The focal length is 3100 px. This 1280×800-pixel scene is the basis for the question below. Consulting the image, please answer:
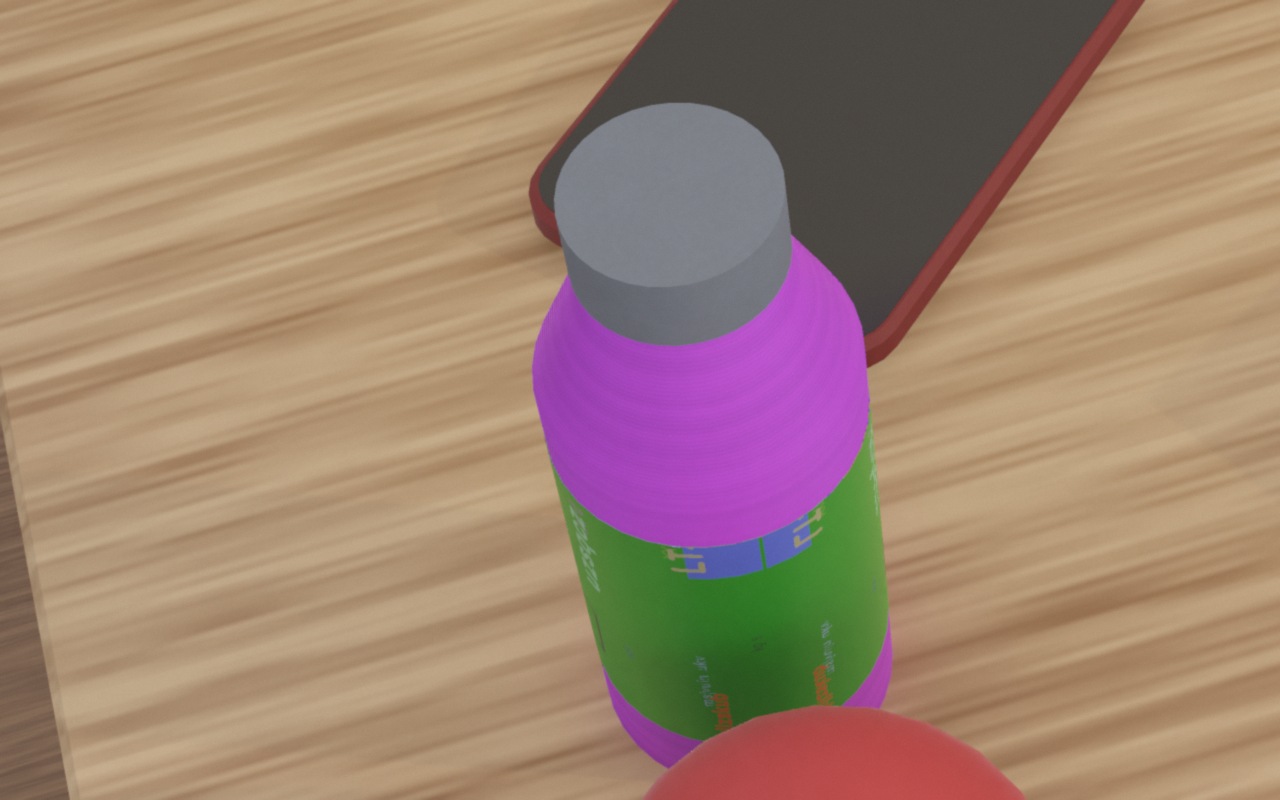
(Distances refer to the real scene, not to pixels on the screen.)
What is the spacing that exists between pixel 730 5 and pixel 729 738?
0.181 m

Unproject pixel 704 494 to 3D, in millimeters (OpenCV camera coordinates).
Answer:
(9, 13, 418)

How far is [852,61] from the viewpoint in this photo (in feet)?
1.832

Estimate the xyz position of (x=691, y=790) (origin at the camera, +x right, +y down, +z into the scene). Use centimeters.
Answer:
(0.7, 5.3, 42.5)

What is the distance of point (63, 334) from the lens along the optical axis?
55.4 cm

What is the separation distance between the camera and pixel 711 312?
1.305 ft

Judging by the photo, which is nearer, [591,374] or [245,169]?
[591,374]

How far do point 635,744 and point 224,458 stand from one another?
0.305 ft

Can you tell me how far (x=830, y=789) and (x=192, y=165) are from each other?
0.697ft

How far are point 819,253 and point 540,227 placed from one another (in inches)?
2.03

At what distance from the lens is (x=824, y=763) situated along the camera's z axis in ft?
1.378

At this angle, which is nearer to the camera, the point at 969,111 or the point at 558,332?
the point at 558,332

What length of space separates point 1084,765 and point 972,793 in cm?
6.8

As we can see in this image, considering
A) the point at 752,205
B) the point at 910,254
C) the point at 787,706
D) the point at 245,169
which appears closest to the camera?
the point at 752,205

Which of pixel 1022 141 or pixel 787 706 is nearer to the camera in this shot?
pixel 787 706

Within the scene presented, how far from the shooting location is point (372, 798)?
49.5 cm

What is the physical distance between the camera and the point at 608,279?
394 millimetres

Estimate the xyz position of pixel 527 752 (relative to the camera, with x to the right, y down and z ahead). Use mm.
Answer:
(-18, 56, 497)

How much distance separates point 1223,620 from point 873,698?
0.058 m

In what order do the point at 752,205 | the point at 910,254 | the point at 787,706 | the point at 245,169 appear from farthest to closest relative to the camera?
the point at 245,169 > the point at 910,254 > the point at 787,706 > the point at 752,205

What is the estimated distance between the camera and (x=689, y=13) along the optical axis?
0.569m

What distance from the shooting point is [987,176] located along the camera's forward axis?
0.540 meters

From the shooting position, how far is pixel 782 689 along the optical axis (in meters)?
0.464
